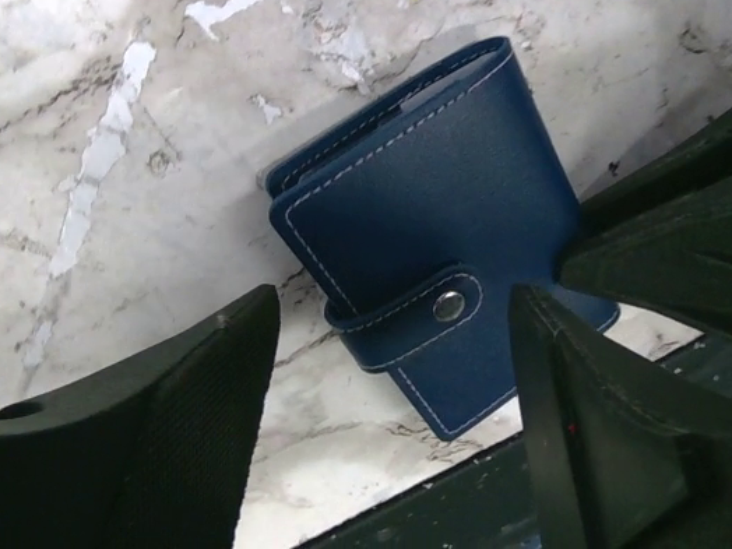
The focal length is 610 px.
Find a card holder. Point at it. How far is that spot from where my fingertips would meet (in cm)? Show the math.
Where the fingertips would meet: at (393, 296), depth ~ 14.9 cm
Card holder: at (423, 210), depth ~ 15.8 cm
Forward = object depth - fingertip depth = 15.8 - 14.9 = 0.9 cm
Right of the fingertips ~ 0.7 cm
Down from the fingertips ~ -2.1 cm
Total distance = sqrt(forward**2 + right**2 + down**2) = sqrt(0.9**2 + 0.7**2 + (-2.1)**2) = 2.4 cm
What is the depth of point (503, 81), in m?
0.153
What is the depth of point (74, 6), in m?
0.133
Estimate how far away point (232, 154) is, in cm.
15.7
